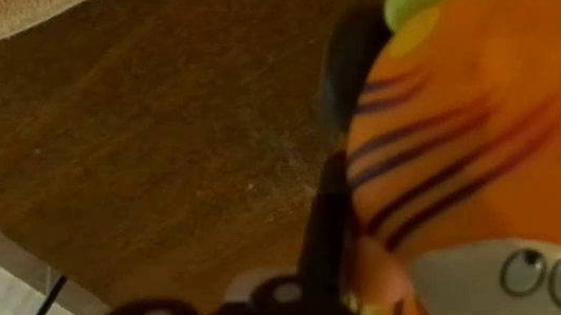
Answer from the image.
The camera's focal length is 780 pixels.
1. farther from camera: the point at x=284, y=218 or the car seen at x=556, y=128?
point at x=284, y=218
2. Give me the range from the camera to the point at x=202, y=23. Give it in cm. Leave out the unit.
31.9
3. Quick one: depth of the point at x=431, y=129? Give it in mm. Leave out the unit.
131
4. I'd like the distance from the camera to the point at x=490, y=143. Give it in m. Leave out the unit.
0.127
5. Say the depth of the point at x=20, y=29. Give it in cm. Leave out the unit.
33.4
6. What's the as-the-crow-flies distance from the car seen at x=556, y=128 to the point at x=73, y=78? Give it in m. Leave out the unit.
0.269
